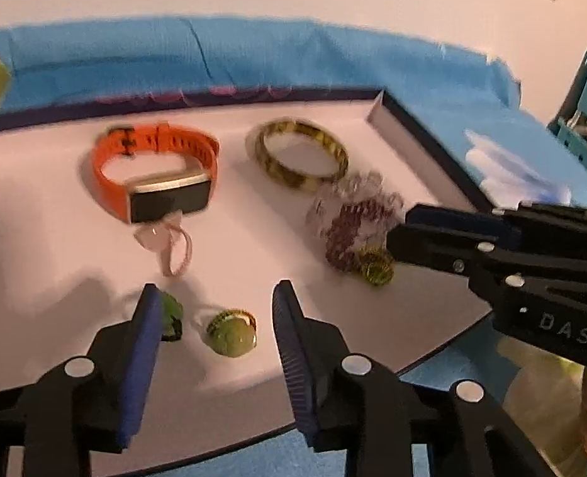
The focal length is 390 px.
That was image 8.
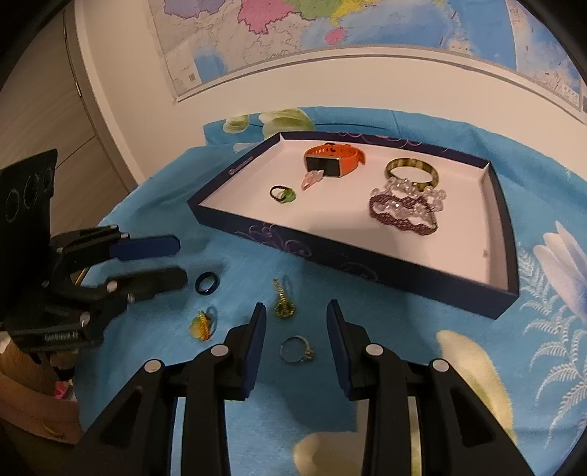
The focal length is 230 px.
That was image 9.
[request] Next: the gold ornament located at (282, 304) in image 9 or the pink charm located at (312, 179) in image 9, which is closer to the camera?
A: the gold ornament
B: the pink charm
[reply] A
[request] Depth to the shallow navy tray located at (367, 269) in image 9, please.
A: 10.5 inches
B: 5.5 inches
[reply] B
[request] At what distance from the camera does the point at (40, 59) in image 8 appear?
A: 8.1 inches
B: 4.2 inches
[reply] A
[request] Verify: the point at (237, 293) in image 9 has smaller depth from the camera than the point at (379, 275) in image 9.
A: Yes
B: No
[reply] B
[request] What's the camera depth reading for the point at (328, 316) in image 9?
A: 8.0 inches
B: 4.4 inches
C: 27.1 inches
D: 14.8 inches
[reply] B
